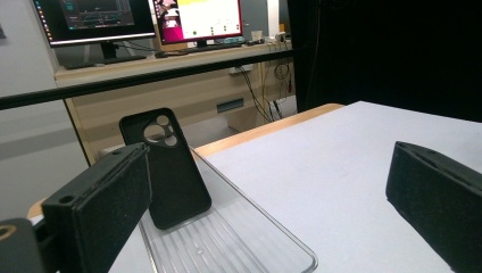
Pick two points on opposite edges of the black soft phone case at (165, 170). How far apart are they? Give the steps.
Actual size ≈ 16.1 cm
Endpoints: (143, 113), (185, 219)
Apparent size = √((185 − 143)² + (219 − 113)²) = 114 px
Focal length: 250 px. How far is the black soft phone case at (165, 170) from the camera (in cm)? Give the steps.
Distance from the camera = focal length × actual size ÷ apparent size = 250 × 16.1 ÷ 114 = 35.3 cm
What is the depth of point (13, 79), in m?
1.035
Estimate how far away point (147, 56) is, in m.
1.603
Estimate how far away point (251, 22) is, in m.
3.557
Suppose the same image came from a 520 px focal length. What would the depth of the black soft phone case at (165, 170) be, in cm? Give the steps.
Distance from the camera = focal length × actual size ÷ apparent size = 520 × 16.1 ÷ 114 = 73.4 cm
